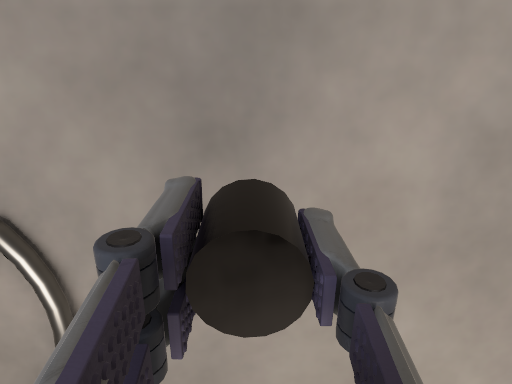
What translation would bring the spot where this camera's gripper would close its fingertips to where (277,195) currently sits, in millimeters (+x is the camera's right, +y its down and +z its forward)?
(10, -20, 6)

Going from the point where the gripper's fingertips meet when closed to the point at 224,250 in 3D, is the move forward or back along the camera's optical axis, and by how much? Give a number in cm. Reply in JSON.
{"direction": "back", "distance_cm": 2.5}

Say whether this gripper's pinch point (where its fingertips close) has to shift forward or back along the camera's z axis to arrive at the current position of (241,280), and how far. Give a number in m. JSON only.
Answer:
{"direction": "back", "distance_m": 0.021}

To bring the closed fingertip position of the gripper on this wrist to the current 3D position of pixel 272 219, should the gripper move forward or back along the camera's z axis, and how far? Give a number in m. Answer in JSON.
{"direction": "back", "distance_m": 0.018}

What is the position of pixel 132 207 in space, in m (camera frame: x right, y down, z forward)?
(-0.089, 0.011, 0.259)

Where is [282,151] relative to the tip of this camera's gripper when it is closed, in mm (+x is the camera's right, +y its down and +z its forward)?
(20, -49, 115)

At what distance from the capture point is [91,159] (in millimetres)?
245

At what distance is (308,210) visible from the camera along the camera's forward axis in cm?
13.9

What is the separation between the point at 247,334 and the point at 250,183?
0.055 m

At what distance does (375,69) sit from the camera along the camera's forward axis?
228 mm

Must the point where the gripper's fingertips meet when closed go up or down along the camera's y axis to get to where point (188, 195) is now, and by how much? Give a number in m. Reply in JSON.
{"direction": "up", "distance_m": 0.020}

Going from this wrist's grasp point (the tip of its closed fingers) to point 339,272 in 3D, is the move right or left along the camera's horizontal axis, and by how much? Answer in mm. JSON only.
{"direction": "right", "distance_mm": 27}

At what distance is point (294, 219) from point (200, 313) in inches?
1.80

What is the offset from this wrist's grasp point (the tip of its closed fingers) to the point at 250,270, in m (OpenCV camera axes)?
(0.000, 0.002, -0.022)

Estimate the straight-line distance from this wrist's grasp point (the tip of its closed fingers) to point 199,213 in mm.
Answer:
24

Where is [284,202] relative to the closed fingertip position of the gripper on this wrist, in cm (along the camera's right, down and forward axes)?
(1.3, -1.7, 0.4)

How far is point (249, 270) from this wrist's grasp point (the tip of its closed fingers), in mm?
23

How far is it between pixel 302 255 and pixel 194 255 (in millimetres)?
32

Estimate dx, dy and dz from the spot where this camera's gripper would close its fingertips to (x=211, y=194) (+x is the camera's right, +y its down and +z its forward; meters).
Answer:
(-0.030, -0.020, 0.125)

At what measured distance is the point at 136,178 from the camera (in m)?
0.251
